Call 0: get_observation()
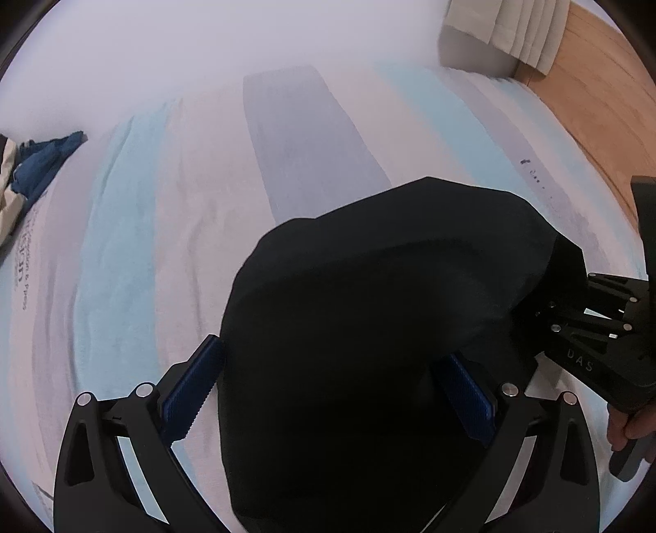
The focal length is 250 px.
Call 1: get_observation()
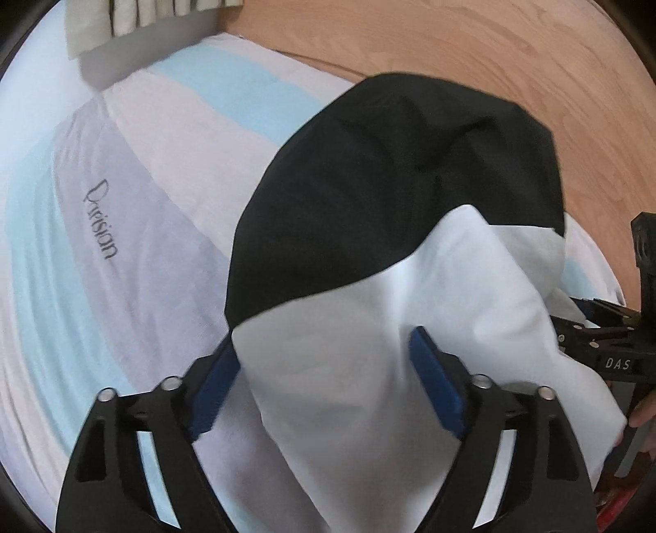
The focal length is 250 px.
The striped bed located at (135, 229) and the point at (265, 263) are 15.0 cm apart.
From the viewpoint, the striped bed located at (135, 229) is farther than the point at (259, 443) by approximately 5.1 cm.
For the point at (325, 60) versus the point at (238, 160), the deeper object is the point at (325, 60).
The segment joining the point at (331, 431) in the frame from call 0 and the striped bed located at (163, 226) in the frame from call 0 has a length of 25.8 cm.
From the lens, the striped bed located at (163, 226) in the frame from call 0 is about 23.4 cm away.
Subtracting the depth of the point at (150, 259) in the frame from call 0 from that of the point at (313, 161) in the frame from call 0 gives 6.7 cm.
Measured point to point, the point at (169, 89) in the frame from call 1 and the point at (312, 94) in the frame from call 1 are 25.6 cm apart.
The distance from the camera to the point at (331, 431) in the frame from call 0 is 10.7 cm.
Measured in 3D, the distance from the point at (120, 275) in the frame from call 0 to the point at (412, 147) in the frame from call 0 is 38.7 cm.
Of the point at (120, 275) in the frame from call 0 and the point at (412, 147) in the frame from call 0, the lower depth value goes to the point at (120, 275) in the frame from call 0.
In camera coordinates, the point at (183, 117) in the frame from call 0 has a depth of 32.2 cm.
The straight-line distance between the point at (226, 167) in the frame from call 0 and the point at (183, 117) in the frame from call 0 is 19.2 cm.
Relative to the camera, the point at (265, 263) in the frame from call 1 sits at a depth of 13.2 cm.
